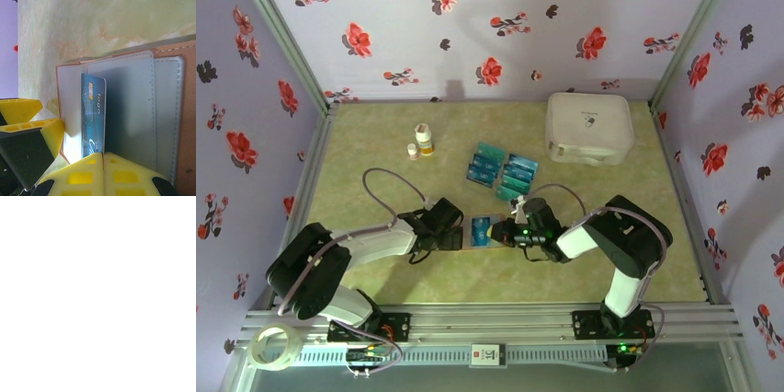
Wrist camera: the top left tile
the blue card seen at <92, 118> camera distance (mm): 107
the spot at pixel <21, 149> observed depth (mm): 133
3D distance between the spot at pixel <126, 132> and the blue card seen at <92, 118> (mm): 25
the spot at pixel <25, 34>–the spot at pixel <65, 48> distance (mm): 276
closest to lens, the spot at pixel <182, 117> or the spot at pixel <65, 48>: spot at pixel <182, 117>
